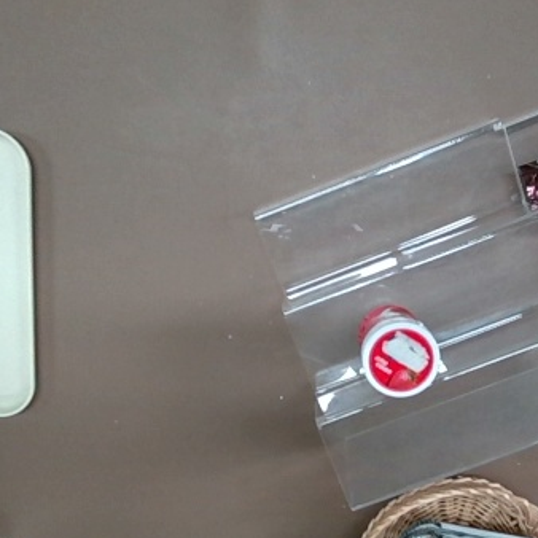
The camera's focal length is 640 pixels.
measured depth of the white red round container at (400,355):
16 in
